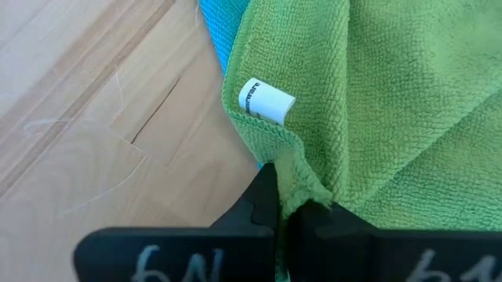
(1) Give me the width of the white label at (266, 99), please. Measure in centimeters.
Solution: approximately 1.5 cm
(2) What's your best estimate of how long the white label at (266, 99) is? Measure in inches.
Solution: approximately 0.9 in
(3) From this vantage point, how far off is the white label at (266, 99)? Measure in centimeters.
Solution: approximately 11.0 cm
